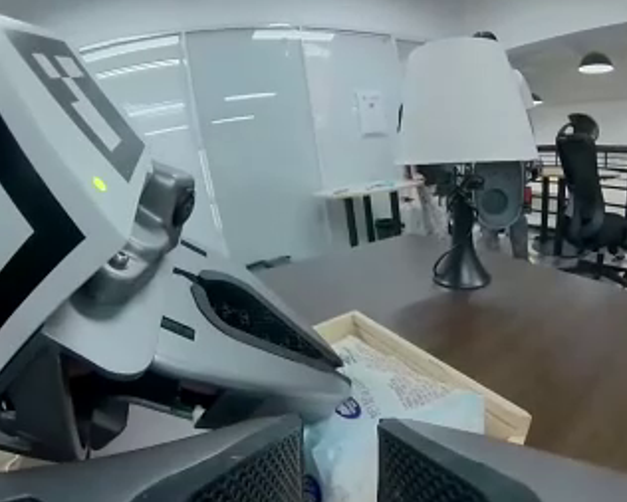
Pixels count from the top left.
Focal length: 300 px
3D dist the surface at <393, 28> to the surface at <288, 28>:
1.24 m
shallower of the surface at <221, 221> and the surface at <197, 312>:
the surface at <197, 312>
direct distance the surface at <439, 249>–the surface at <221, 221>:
2.36 m
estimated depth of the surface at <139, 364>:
0.09 m
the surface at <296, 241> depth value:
3.02 m
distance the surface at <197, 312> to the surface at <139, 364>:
0.03 m
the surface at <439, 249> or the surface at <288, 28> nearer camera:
the surface at <439, 249>
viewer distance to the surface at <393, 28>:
2.89 m
